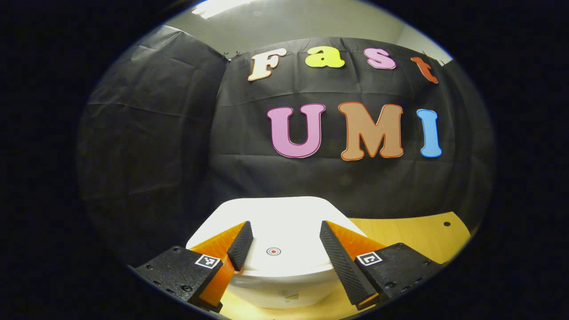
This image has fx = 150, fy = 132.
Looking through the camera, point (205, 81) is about 63 cm away.
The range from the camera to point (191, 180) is 63 cm.
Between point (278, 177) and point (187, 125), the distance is 59 cm.
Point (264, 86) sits 71 cm from the camera.
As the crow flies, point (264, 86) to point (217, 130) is 43 cm.
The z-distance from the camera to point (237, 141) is 80 cm.
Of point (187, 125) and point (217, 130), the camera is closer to point (187, 125).
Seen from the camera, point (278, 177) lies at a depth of 76 cm.
